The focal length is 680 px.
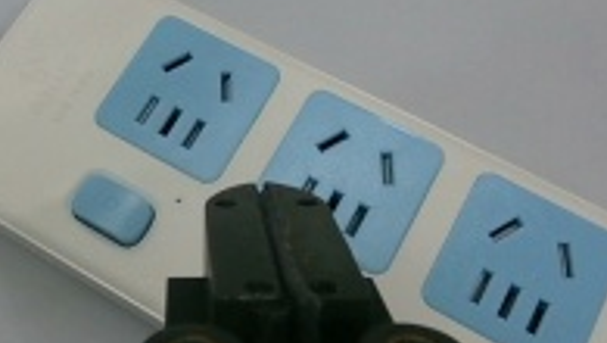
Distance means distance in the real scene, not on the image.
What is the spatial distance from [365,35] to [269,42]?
0.093 feet

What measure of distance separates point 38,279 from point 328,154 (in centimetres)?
8.3

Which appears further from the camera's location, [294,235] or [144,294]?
[144,294]

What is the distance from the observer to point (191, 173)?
153 mm

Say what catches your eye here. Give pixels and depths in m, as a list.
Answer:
- blue switch (110, 207): 0.147 m

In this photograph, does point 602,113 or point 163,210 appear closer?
point 163,210

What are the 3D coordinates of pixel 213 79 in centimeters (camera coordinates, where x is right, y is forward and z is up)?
(-2.2, 16.2, 2.2)

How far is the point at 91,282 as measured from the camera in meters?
0.15

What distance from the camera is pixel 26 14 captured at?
166mm

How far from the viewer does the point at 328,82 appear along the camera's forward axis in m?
0.17

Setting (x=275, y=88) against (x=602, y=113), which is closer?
(x=275, y=88)

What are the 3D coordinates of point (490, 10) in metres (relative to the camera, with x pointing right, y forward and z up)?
(0.054, 0.212, 0.047)

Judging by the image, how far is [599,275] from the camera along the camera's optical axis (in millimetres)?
153

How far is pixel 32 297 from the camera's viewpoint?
0.17m

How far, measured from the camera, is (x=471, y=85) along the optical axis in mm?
202

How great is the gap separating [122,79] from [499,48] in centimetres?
11.1

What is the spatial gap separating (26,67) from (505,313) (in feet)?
0.41

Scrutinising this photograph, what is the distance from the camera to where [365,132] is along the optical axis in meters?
0.16
